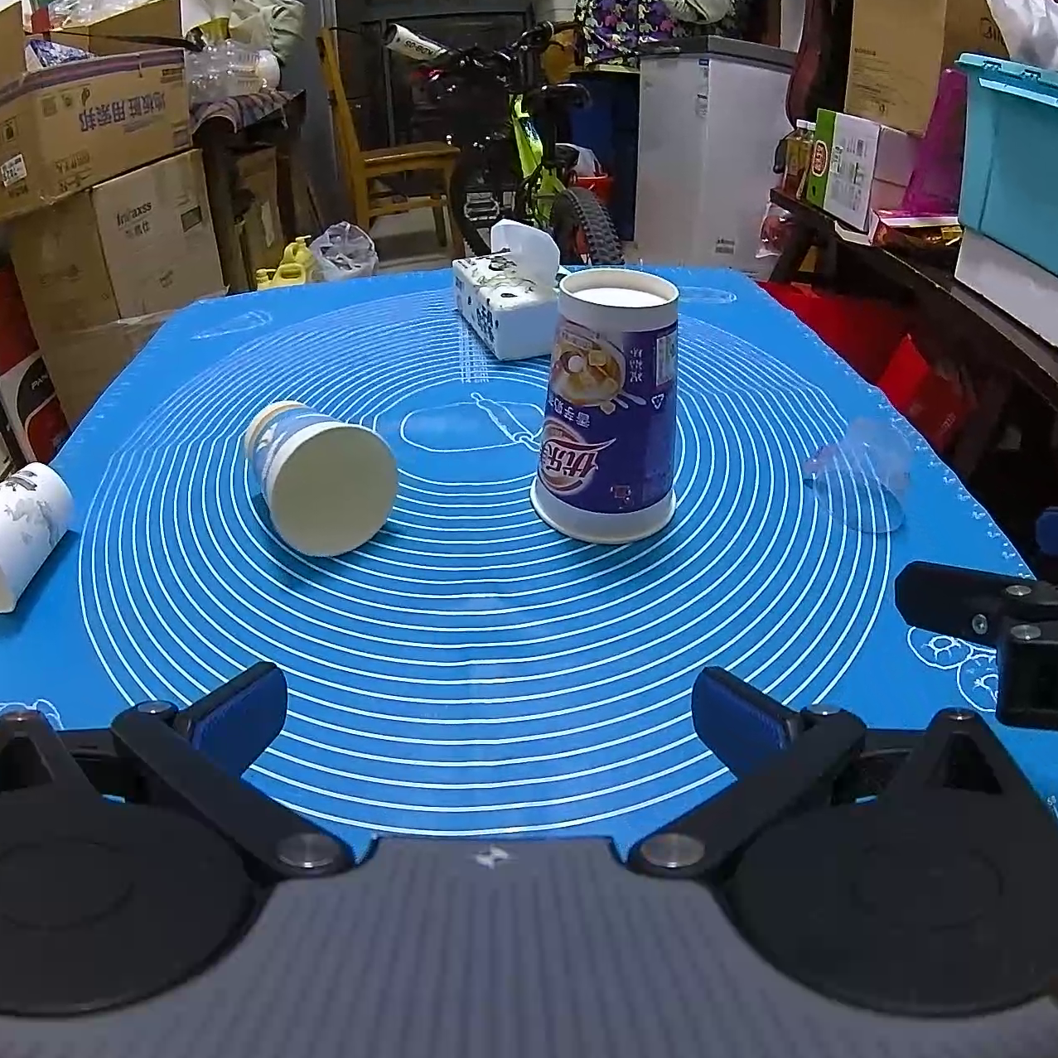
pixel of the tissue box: (505, 313)
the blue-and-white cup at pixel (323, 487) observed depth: 28.8 centimeters
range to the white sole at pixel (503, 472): Can't see any white sole
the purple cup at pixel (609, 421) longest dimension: 13.9 centimeters
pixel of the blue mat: (476, 644)
